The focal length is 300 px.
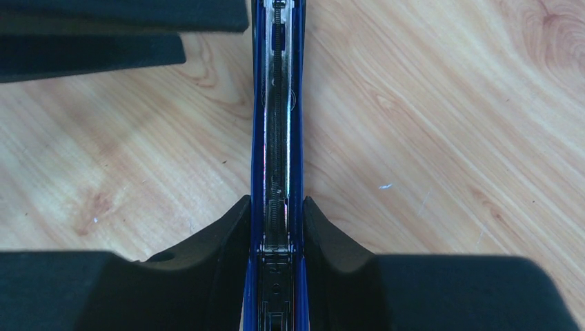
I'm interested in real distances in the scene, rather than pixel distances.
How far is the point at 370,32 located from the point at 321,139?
7.0cm

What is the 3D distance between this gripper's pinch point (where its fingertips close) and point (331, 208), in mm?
32

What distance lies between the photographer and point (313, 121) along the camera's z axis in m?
0.17

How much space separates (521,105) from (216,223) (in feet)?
0.59

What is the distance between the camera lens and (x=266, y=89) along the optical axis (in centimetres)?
14.1

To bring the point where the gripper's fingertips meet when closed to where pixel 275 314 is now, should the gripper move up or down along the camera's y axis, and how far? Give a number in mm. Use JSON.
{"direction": "down", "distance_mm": 47}

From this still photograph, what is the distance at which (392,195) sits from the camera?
16.3 centimetres

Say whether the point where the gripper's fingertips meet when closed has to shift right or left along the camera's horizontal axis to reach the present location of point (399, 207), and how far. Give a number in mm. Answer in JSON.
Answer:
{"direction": "right", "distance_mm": 66}

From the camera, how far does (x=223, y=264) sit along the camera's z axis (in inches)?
3.04

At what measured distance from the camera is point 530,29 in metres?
0.17

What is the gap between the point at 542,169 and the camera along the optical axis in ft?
0.54

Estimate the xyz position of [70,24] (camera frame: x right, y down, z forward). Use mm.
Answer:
(-46, -29, 61)

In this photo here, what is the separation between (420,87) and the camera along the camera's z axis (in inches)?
6.68

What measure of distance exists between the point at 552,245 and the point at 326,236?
0.493 feet

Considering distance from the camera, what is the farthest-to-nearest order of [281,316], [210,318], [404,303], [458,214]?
1. [458,214]
2. [281,316]
3. [210,318]
4. [404,303]

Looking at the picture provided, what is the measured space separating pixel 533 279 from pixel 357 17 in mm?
173

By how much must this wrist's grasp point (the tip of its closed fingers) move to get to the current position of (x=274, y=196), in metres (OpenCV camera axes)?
(-0.001, -0.004, -0.013)

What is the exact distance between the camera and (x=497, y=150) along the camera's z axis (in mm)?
166

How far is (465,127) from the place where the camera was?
167 millimetres

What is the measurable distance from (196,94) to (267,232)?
0.296 ft

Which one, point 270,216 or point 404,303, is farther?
point 270,216

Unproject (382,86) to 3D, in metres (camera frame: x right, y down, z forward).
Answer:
(0.053, -0.044, 0.170)

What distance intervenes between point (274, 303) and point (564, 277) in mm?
158

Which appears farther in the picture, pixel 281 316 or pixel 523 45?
pixel 523 45

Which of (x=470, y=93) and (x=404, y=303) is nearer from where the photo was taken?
(x=404, y=303)

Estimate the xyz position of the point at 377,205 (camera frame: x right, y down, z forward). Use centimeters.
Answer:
(4.8, 2.3, 16.3)

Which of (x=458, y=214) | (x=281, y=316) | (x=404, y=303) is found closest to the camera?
(x=404, y=303)
